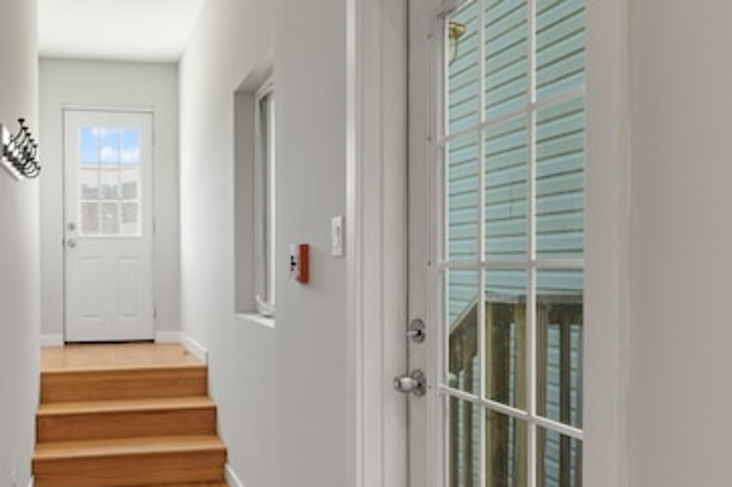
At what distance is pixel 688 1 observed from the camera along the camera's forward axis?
36.6 inches

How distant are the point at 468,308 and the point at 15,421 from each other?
87.9 inches

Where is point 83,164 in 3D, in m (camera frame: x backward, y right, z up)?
(-5.67, -2.46, 0.69)

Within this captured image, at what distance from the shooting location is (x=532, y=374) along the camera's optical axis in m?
1.44

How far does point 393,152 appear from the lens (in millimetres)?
1923

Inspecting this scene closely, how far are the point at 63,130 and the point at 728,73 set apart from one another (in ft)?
18.4

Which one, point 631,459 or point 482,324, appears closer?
point 631,459

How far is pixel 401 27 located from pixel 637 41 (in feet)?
3.45

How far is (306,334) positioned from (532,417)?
1.14 meters

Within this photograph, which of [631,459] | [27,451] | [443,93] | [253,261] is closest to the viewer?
[631,459]

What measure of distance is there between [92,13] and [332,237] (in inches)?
134

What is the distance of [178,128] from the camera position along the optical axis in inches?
233

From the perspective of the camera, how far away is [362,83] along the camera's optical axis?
1924 mm

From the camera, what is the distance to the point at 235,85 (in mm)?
3703

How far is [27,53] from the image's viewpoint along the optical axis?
3.47 metres

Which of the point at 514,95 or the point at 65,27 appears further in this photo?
the point at 65,27

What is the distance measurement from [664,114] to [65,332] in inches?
220

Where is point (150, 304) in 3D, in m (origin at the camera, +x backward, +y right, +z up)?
(-5.84, -1.92, -0.54)

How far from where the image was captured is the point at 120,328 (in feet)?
18.8

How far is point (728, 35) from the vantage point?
0.88m

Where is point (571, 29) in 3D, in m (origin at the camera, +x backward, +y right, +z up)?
(-1.34, 0.36, 0.39)

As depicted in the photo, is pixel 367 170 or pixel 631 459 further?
pixel 367 170

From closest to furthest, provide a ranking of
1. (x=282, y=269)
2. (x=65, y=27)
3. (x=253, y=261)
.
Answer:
(x=282, y=269) → (x=253, y=261) → (x=65, y=27)
